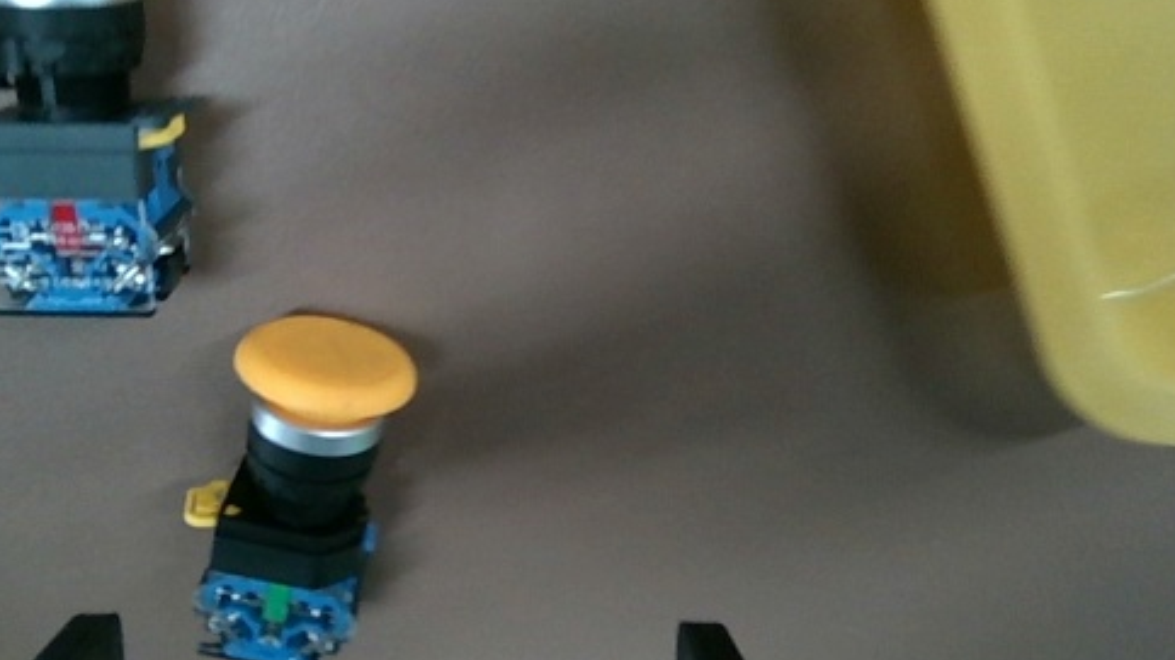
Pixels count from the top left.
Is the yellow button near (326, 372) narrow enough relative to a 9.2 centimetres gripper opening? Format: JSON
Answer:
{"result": true}
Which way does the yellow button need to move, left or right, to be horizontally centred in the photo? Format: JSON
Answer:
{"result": "right"}
